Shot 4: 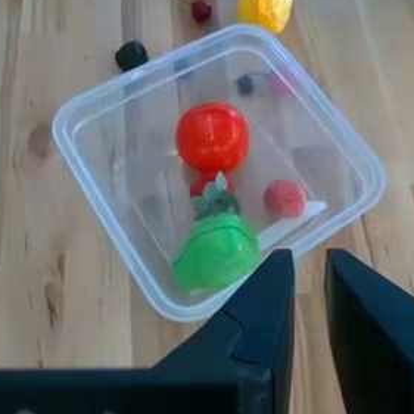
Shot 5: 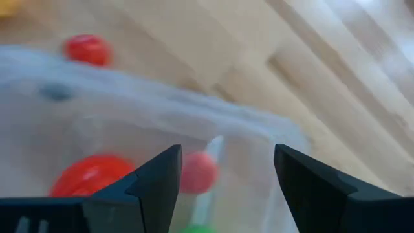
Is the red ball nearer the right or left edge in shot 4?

Right

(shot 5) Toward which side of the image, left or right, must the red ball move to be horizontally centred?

Right

